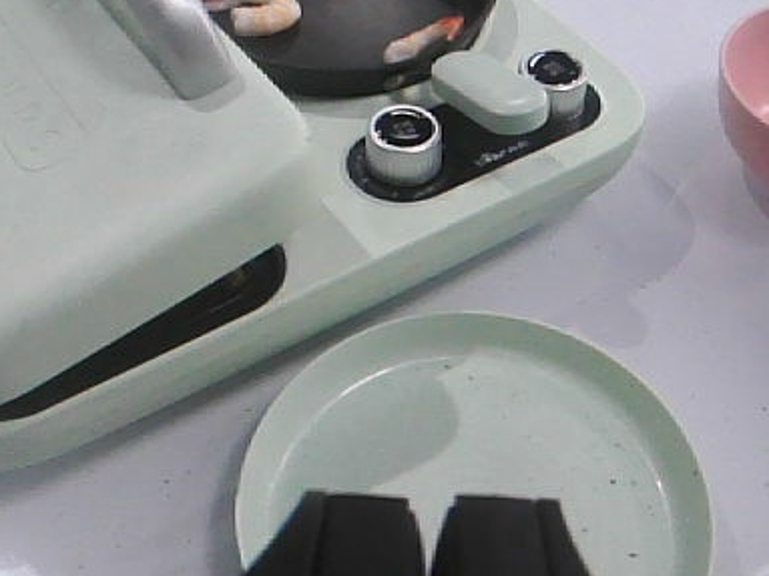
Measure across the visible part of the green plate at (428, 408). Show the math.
Physical size ≈ 18.1 cm
Edge pixels: (268, 413), (709, 519)
Apparent size = sqrt((709 - 268)^2 + (519 - 413)^2) = 454 px
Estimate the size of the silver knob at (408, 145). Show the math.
Physical size ≈ 3.2 cm
Edge pixels: (366, 145), (440, 145)
Apparent size = 440 - 366 = 74 px
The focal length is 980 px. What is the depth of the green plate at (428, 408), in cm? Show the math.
Distance from the camera = focal length * physical size / apparent size = 980 * 18.1 / 454 = 39.1 cm
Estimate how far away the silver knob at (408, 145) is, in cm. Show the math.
Distance from the camera = focal length * physical size / apparent size = 980 * 3.2 / 74 = 42.4 cm
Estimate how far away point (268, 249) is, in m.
0.408
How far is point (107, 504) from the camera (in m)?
0.398
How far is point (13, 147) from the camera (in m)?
0.364
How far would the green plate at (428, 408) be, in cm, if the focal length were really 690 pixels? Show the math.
Distance from the camera = focal length * physical size / apparent size = 690 * 18.1 / 454 = 27.5 cm
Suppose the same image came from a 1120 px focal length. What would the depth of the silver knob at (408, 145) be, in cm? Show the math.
Distance from the camera = focal length * physical size / apparent size = 1120 * 3.2 / 74 = 48.4 cm
